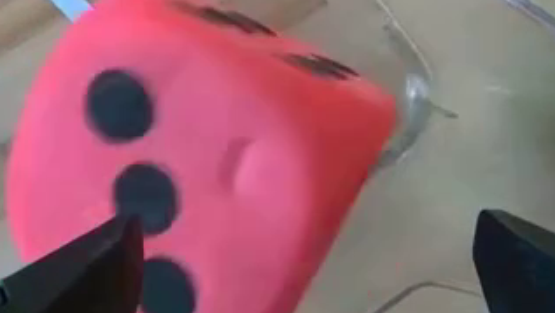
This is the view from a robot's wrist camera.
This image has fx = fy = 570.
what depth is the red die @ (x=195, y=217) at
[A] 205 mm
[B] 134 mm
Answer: B
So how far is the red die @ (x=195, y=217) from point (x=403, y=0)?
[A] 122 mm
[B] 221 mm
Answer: A
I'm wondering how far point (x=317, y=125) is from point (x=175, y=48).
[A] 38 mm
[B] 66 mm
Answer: A
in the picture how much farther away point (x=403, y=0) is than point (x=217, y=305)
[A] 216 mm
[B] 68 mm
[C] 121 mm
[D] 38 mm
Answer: B
